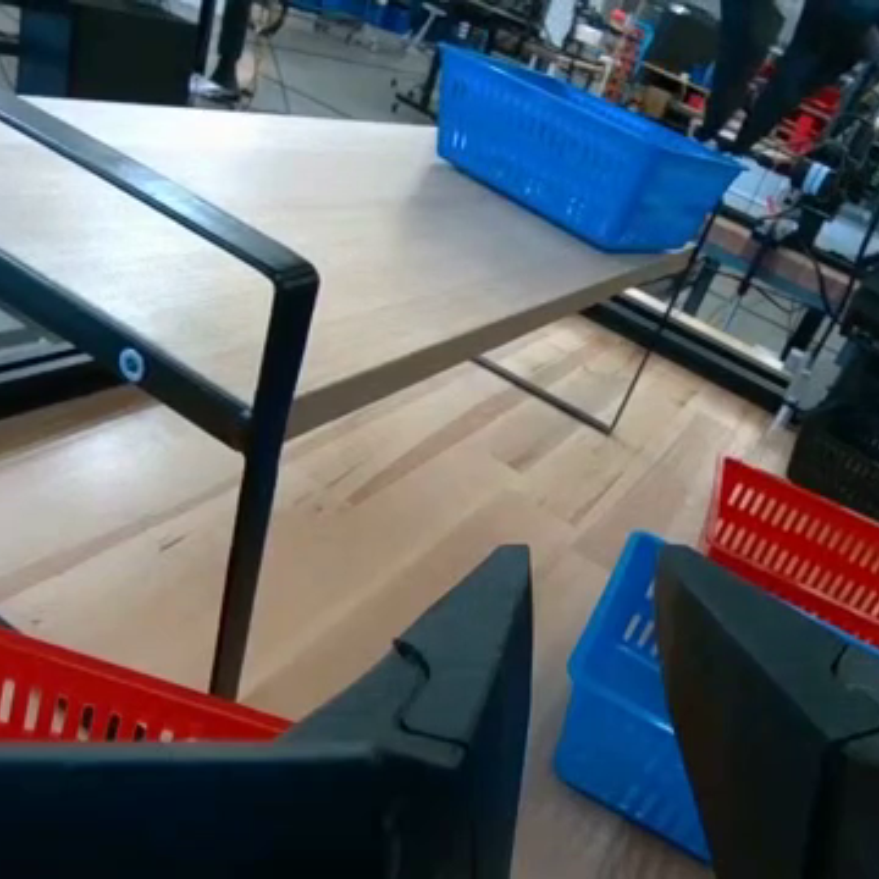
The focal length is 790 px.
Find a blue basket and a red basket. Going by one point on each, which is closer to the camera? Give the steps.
Blue basket: pixel (621, 181), depth ~ 39.9 cm
Red basket: pixel (833, 562), depth ~ 47.5 cm
Compare the depths: 39.9 < 47.5
Answer: blue basket
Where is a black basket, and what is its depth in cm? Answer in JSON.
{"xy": [860, 465], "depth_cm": 58.5}
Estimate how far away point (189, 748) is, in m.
0.04
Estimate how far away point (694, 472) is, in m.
0.57
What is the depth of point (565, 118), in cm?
39.9
